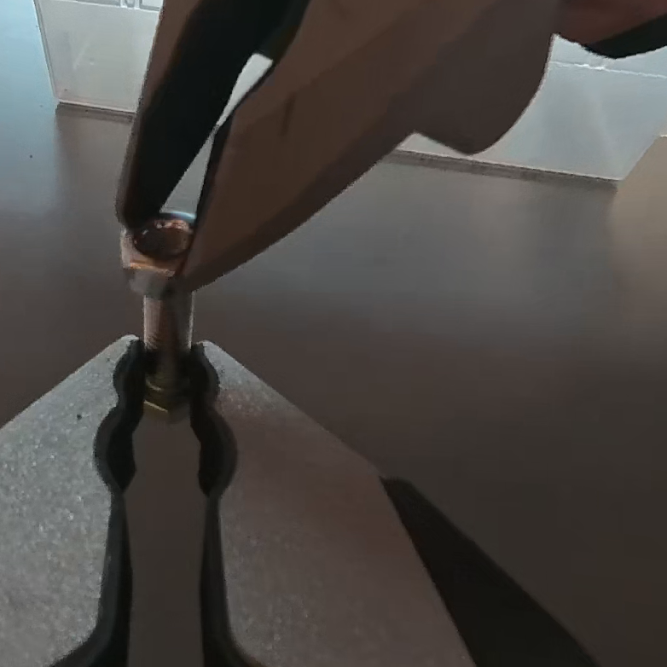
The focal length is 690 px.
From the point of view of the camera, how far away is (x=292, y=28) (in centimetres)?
13.8

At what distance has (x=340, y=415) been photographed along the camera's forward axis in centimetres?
23.5

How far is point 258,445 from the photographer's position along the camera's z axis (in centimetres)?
10.1

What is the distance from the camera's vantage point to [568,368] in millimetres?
273

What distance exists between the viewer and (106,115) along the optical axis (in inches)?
12.90

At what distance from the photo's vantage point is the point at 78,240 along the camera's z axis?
26.6 cm
